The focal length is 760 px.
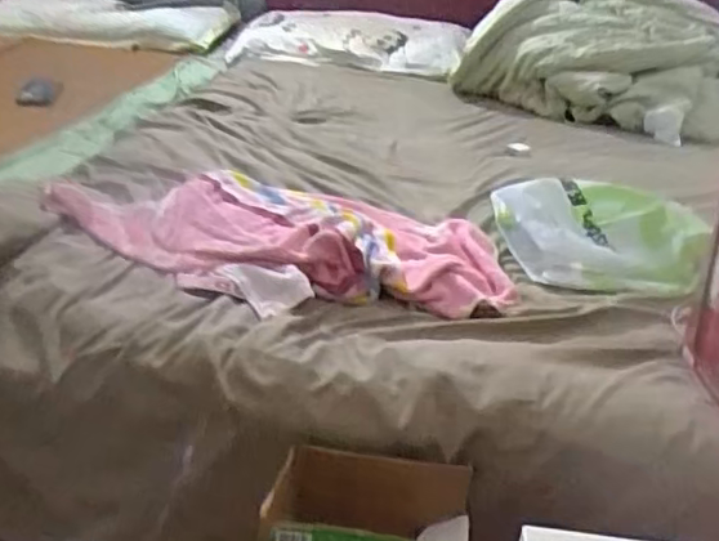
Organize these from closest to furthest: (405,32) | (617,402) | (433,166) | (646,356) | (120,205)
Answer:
(617,402) → (646,356) → (120,205) → (433,166) → (405,32)

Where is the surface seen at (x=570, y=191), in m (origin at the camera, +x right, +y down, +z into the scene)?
(0.328, -0.123, 1.187)

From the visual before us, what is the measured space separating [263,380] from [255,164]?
678 millimetres

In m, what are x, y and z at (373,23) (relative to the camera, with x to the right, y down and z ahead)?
(0.040, -0.733, 2.266)

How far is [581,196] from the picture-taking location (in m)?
1.183

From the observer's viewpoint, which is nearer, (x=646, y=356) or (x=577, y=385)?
(x=577, y=385)

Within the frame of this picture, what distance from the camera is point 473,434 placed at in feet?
2.538

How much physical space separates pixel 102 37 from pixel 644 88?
1.616 meters

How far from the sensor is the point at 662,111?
5.797 ft

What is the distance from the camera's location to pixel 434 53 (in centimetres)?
216.0

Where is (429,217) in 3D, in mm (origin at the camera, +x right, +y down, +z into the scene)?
(115, -88, 1250)

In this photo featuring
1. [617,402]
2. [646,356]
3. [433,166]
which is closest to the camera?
[617,402]

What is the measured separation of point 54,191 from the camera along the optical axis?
1111 mm

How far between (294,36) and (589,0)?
822 mm

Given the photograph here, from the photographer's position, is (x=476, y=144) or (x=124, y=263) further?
(x=476, y=144)

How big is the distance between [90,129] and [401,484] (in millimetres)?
1124

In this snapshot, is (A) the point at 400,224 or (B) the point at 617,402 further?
(A) the point at 400,224

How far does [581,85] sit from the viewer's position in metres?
1.807

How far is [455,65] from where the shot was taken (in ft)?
6.808

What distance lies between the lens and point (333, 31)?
7.190 ft

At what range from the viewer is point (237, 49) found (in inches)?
90.20

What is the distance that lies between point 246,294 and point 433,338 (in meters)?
0.241

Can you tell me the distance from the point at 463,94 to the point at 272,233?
111.4cm
